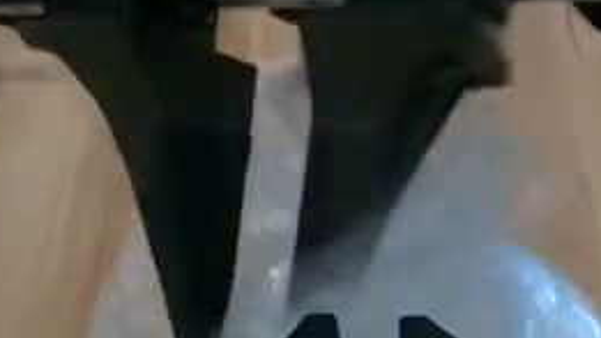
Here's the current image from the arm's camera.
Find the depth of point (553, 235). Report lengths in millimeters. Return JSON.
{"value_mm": 266}
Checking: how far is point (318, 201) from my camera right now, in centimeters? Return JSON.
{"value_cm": 14.7}
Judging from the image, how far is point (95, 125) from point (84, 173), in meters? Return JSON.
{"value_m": 0.026}
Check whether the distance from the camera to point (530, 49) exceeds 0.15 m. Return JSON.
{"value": true}
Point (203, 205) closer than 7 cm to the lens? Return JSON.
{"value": false}
